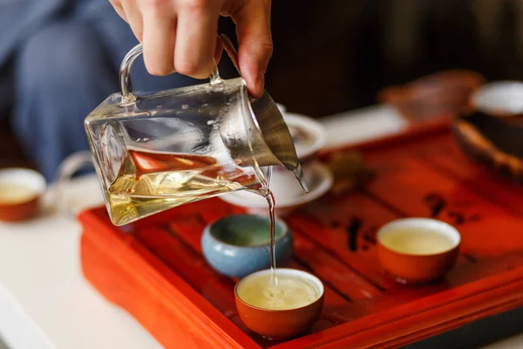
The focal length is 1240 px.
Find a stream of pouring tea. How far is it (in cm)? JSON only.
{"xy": [272, 219], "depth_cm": 86.4}
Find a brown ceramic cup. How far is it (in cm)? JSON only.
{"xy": [281, 317], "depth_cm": 81.4}
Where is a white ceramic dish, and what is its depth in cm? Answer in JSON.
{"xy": [286, 191], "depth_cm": 100.4}
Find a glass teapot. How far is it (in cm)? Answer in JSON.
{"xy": [186, 143], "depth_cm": 80.1}
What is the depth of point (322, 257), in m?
0.95
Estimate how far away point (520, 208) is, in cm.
102.3
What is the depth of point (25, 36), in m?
1.48
